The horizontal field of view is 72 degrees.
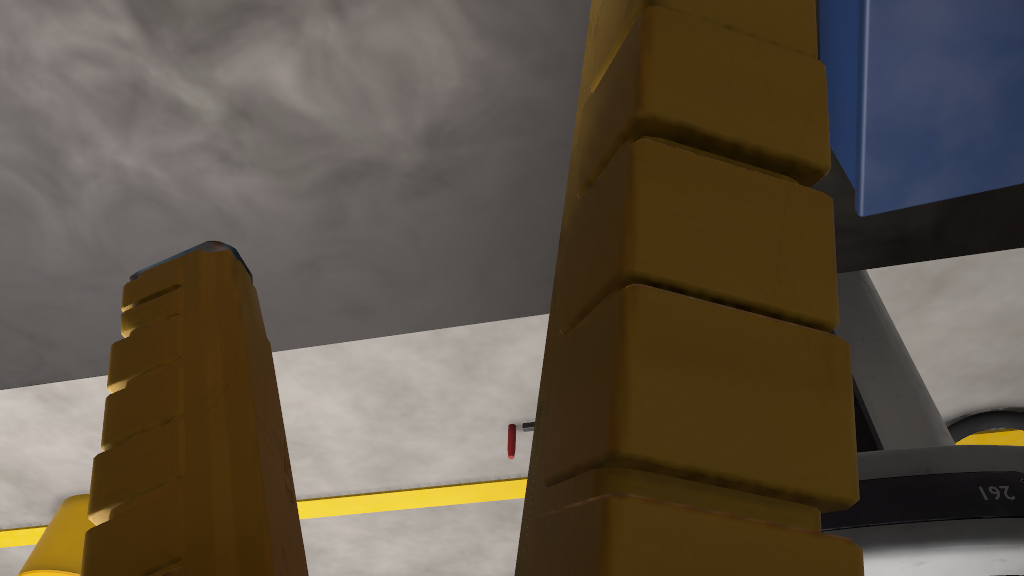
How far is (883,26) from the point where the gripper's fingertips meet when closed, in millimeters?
195

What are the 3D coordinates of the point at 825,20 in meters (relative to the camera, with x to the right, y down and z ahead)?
(0.140, -0.120, 0.316)

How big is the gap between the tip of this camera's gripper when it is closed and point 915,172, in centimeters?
23.5

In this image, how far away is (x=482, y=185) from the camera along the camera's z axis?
0.395m

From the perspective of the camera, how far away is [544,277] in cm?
44.0

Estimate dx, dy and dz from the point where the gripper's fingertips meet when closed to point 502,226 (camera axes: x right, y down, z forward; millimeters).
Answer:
(-8, -21, 274)

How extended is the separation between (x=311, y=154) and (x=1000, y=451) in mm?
492

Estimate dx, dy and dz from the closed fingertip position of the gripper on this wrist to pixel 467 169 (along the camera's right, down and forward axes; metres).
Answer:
(-0.027, -0.050, 0.247)

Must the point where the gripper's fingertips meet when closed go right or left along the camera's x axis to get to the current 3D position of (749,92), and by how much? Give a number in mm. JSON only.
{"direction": "right", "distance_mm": 17}

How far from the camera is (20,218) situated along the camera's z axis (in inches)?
16.52

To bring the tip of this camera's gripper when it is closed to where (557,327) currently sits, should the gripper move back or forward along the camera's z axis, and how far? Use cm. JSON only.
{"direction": "back", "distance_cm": 7.8}

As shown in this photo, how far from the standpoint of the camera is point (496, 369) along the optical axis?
69.71 inches

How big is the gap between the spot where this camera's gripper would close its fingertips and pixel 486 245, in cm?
28.4

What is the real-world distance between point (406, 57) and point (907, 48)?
0.709ft

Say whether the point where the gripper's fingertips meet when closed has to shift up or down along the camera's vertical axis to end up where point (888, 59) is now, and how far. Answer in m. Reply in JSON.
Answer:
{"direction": "up", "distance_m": 0.071}

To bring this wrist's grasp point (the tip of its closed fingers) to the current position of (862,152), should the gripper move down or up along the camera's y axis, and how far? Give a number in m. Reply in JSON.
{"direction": "up", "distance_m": 0.041}

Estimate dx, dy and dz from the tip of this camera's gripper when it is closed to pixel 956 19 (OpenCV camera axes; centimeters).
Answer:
(15.9, -8.2, 11.5)

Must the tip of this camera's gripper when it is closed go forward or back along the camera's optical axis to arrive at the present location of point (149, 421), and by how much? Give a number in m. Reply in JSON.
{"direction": "back", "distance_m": 0.033}

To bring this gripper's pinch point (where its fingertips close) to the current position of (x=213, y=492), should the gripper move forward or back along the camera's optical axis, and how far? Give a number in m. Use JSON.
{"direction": "back", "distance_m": 0.045}

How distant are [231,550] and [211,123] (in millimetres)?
331
